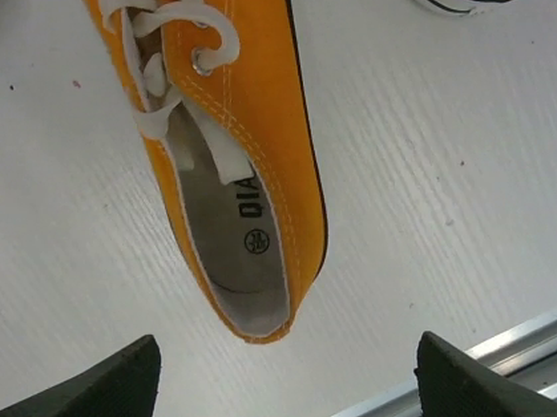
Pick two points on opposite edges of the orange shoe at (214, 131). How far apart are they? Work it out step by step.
Actual size ≈ 6.4 cm
Endpoints: (149, 157), (302, 96)
Size in pixels = √((302 − 149)² + (157 − 96)²) = 165 px
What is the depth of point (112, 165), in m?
0.238
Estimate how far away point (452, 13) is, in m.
0.221
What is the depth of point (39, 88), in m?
0.226
